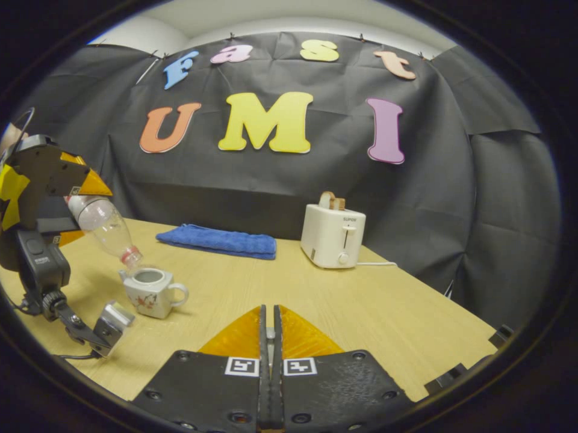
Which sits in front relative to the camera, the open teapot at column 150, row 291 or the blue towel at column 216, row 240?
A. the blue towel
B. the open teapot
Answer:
B.
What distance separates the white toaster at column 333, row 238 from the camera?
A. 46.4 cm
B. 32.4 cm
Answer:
A.
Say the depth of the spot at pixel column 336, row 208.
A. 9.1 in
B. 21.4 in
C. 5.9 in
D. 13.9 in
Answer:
B.
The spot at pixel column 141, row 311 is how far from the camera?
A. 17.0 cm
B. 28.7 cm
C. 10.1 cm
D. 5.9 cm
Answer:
A.
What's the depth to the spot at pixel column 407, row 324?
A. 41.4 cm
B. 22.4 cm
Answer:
B.
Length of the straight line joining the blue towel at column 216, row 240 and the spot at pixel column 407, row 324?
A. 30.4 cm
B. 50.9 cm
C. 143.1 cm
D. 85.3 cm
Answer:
B.
